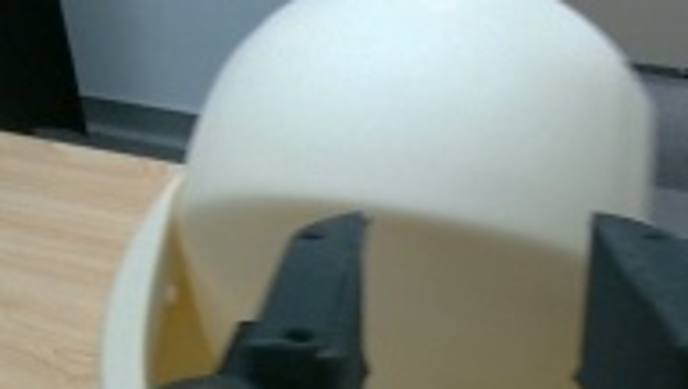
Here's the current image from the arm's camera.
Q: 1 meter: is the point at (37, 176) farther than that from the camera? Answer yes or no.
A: No
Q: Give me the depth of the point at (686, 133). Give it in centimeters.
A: 166.9 centimeters
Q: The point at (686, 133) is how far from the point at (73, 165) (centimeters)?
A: 145.9 centimeters
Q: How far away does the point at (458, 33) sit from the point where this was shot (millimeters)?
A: 144 millimeters
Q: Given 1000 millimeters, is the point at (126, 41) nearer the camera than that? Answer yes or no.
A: No
